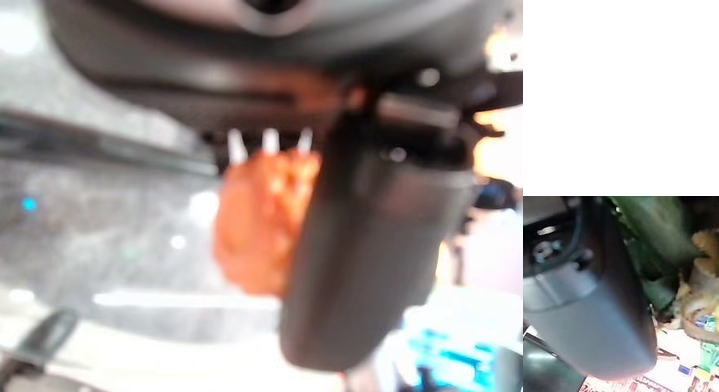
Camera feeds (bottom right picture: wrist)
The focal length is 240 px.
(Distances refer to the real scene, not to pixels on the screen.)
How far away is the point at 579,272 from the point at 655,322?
0.164 ft

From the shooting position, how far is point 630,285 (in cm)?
7.2

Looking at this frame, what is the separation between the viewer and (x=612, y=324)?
2.80 inches

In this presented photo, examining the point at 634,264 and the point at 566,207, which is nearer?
the point at 566,207

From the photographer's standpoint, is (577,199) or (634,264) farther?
(634,264)

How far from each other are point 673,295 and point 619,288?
0.099 feet

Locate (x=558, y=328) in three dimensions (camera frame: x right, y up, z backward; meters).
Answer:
(-0.017, -0.009, -0.070)

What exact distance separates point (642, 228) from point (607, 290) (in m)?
0.029

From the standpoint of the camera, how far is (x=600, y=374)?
92 millimetres

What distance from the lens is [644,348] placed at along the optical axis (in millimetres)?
85

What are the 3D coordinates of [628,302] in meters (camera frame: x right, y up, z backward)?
(0.002, -0.002, -0.072)

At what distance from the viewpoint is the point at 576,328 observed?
0.229 feet

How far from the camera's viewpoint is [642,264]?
0.288ft

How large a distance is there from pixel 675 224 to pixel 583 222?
3.4 centimetres

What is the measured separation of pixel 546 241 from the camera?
0.060m

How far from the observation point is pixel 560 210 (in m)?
0.057

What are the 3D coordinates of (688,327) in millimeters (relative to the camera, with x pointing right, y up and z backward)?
(26, -13, -93)

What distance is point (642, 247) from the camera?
0.278 ft
